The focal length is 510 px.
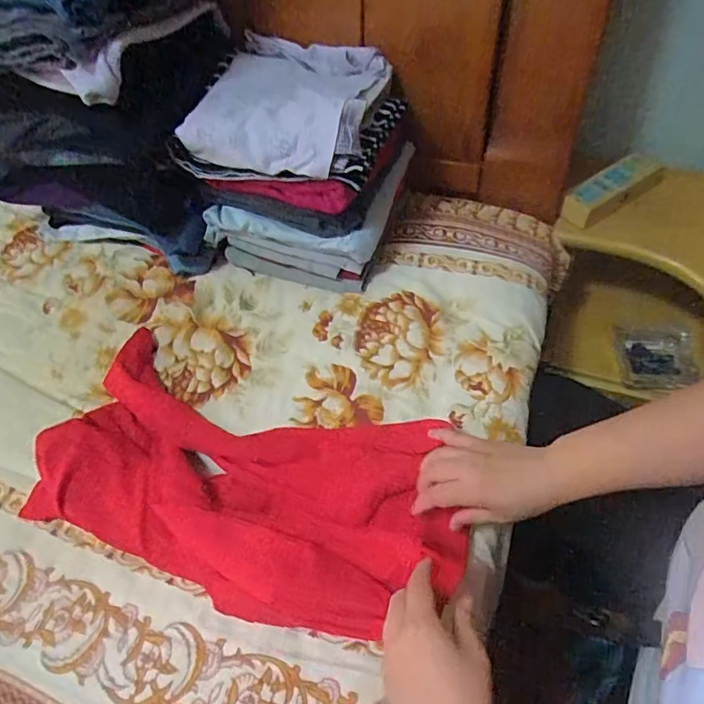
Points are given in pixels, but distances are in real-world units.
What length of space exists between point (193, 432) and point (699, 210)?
0.796 meters

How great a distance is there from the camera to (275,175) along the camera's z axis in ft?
1.967

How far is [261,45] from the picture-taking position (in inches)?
27.51

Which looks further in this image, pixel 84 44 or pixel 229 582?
pixel 84 44

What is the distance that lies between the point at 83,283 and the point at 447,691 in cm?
70.8

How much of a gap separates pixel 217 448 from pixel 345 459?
14.4cm

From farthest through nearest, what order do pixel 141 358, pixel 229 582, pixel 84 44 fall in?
pixel 141 358, pixel 84 44, pixel 229 582

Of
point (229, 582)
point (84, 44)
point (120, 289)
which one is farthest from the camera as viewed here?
point (120, 289)

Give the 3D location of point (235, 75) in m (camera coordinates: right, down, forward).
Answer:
(-0.155, -0.367, 0.682)

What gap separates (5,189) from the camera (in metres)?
0.748

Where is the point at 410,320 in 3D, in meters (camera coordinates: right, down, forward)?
(0.076, -0.041, 0.661)

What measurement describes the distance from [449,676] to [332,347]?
0.394 metres

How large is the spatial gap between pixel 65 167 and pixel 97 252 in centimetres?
13.6

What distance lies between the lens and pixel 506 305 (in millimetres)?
661

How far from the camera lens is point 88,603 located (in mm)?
501

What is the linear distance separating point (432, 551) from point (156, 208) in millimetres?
573

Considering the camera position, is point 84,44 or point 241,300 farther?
point 241,300

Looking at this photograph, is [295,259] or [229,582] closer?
[229,582]

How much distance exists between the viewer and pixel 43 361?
68.8 centimetres

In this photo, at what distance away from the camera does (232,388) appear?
0.642 metres

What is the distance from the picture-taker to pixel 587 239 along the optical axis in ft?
2.577

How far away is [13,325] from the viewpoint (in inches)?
28.52

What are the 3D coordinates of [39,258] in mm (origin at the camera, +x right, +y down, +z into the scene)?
(-480, -144, 789)
